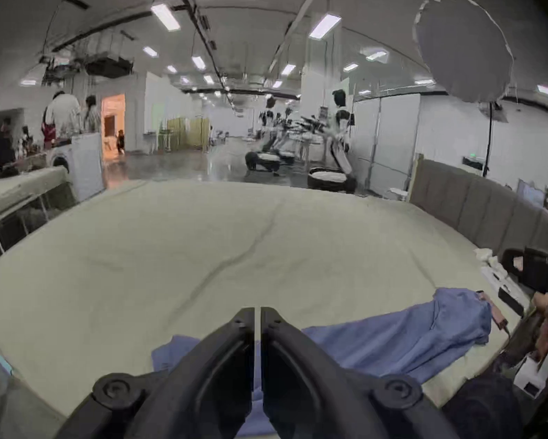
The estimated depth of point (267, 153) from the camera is 3835 millimeters.
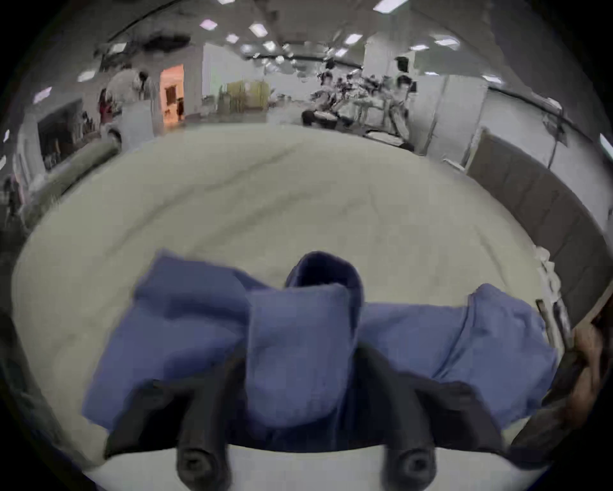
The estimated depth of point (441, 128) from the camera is 2070 millimeters.
